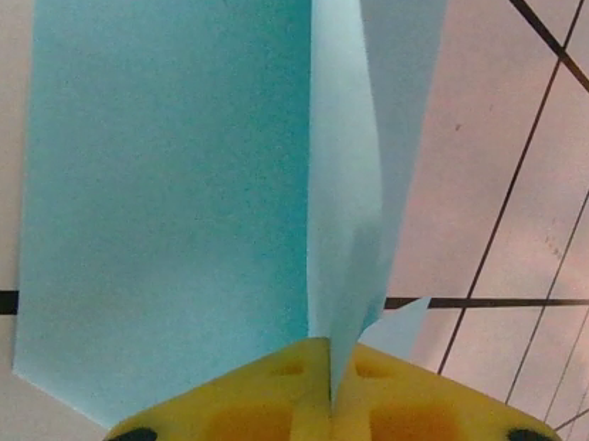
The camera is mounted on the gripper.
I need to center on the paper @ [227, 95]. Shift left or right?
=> left
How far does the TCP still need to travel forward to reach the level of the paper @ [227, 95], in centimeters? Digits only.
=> 2.9
